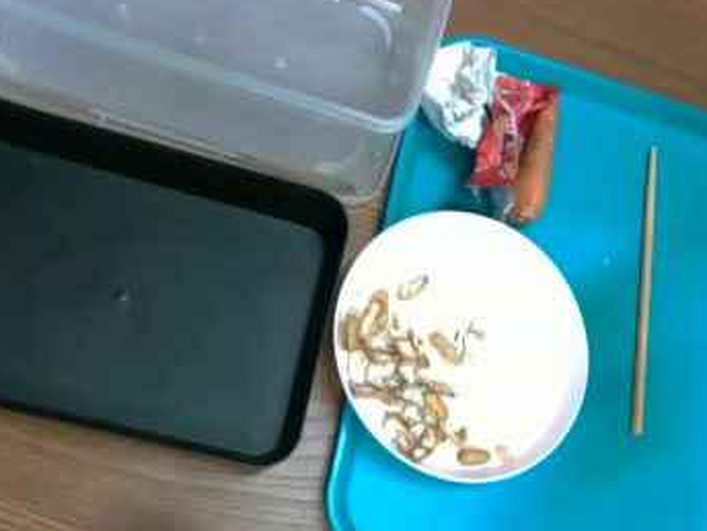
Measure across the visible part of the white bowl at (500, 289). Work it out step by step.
Real span ≈ 18.4 cm
Edges: (460, 213), (460, 480)
Apparent span = 480 - 213 = 267 px
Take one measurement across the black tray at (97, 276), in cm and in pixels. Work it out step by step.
Real span ≈ 19.0 cm
Edges: (59, 417), (125, 137)
Apparent span = √((125 - 59)² + (417 - 137)²) = 288 px
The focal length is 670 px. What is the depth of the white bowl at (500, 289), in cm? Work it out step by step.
Distance = focal length × real span / apparent span = 670 × 18.4 / 267 = 46.2 cm
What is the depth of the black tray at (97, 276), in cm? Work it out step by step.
Distance = focal length × real span / apparent span = 670 × 19.0 / 288 = 44.2 cm
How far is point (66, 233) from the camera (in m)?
0.444
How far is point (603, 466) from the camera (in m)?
0.480
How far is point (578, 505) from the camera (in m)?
0.470
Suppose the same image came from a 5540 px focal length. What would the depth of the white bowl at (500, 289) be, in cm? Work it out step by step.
Distance = focal length × real span / apparent span = 5540 × 18.4 / 267 = 381.8 cm
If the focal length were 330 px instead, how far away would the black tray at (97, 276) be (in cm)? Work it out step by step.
Distance = focal length × real span / apparent span = 330 × 19.0 / 288 = 21.8 cm
